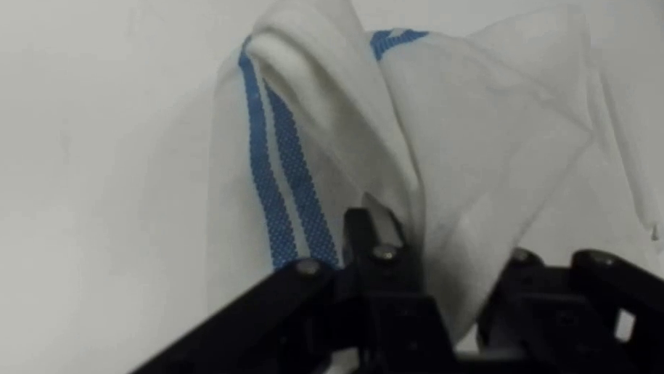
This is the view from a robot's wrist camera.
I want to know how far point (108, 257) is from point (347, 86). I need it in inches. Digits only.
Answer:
5.9
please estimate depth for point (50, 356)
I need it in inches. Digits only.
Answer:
9.2
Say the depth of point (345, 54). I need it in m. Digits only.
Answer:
0.174
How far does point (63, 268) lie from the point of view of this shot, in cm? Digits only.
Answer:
24.5
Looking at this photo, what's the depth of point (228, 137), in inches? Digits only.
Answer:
10.3
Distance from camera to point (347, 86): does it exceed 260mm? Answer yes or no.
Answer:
no
